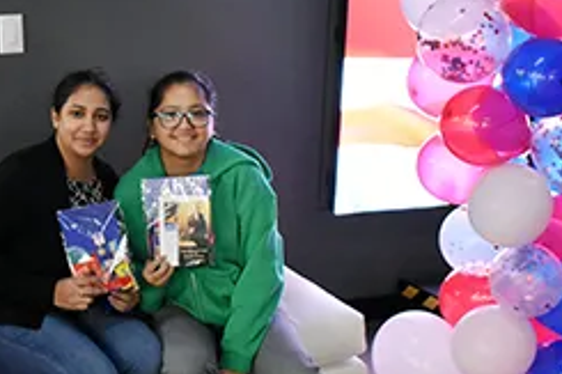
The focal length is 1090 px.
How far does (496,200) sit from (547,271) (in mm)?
264

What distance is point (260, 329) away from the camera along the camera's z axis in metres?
2.83

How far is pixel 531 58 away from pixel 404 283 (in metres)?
1.61

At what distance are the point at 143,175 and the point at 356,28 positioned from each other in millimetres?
1361

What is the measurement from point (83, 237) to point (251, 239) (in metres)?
0.47

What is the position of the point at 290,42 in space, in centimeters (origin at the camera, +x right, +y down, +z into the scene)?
(3, -51, 389)

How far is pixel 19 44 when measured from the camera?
343 centimetres

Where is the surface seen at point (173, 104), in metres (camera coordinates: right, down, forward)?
(-0.27, -0.21, 2.76)

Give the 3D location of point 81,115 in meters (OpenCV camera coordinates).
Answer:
(-0.50, -0.18, 2.69)

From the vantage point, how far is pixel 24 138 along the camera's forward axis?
11.6ft

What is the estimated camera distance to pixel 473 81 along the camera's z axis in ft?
9.54

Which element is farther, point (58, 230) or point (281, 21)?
point (281, 21)

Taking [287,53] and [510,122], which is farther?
[287,53]

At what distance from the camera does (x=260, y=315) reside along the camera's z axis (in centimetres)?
284

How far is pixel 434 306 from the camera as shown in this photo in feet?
13.2

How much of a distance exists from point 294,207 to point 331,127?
1.08ft

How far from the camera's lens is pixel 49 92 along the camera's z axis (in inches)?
139

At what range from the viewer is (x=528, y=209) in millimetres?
2828

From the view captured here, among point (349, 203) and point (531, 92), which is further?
point (349, 203)

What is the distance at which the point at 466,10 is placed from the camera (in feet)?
9.30

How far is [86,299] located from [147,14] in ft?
4.23
